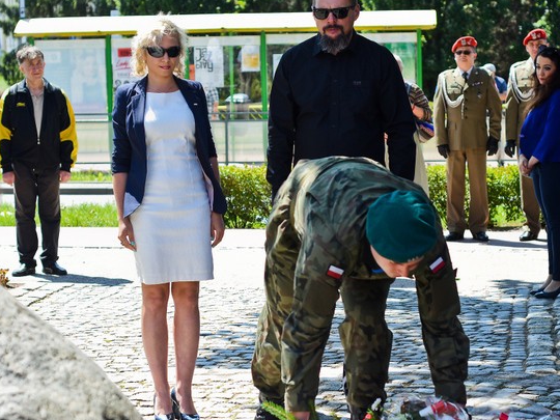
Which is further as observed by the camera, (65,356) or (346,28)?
(346,28)

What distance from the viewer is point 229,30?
20.7m

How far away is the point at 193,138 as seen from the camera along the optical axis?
19.9 ft

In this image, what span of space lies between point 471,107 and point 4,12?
45.3 meters

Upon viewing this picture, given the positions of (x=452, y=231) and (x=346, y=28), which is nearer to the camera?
(x=346, y=28)

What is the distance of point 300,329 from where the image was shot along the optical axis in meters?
4.72

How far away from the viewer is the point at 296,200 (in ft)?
16.4

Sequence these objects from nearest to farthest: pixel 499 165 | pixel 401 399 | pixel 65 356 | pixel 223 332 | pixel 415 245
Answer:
pixel 65 356, pixel 415 245, pixel 401 399, pixel 223 332, pixel 499 165

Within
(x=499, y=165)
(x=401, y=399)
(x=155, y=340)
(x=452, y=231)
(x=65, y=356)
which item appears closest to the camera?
(x=65, y=356)

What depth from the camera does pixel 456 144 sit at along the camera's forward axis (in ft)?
44.4

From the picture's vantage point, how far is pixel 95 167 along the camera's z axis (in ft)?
78.5

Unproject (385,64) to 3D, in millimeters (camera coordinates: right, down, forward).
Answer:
(581, -801, 6428)

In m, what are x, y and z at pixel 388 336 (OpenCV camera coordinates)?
(0.48, 0.56, 5.19)

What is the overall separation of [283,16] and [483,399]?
1511 centimetres

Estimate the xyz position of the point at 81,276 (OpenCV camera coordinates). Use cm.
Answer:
(-193, 65, 1135)

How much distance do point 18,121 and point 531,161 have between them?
188 inches

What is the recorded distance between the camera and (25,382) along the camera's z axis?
271cm

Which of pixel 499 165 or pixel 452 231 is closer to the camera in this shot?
pixel 452 231

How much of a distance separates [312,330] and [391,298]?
527cm

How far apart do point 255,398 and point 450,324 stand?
2112 millimetres

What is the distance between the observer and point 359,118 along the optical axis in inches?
251

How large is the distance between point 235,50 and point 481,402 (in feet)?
50.7

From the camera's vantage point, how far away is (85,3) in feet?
177
